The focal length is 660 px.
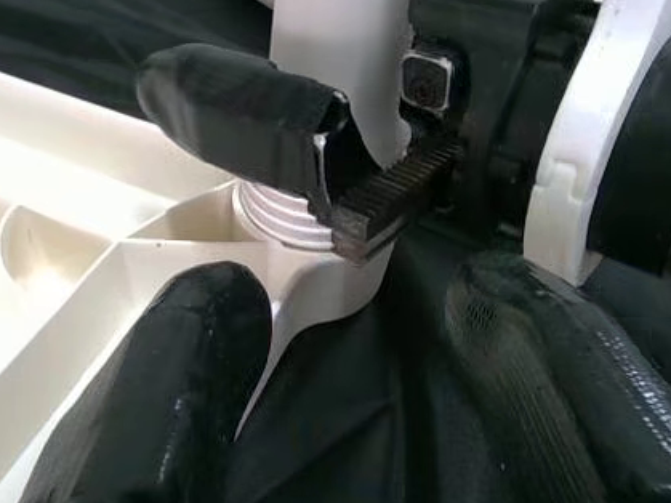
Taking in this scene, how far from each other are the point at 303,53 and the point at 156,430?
106 millimetres

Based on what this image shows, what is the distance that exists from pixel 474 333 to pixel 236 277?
3.4 cm

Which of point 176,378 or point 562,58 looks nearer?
point 176,378

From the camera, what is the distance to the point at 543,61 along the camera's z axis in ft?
0.38

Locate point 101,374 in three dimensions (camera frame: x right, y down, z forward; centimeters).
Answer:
(-2.6, 1.3, 7.1)

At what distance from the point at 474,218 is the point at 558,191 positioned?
0.073ft

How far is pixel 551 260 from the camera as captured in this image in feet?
0.39

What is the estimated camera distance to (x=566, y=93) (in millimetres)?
110

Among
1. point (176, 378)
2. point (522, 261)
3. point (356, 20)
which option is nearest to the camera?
point (176, 378)

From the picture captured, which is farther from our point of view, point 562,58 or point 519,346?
point 562,58

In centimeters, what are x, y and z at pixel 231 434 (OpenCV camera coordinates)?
(-1.2, 2.1, 7.5)

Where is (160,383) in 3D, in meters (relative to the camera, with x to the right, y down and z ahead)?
(-0.017, 0.013, 0.065)

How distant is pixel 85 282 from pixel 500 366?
4.21 inches

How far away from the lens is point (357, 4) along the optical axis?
13.6 centimetres

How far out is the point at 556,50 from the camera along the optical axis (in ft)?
0.38

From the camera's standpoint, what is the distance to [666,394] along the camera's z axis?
0.07 m

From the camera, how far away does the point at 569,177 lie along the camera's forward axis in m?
0.11

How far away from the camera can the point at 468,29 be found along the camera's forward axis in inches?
4.79

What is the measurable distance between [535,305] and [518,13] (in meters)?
0.06

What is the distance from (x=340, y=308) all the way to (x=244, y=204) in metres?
0.04

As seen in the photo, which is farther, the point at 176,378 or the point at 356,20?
the point at 356,20

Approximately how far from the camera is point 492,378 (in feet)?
0.27

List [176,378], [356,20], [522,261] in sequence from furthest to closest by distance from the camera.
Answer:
[356,20], [522,261], [176,378]
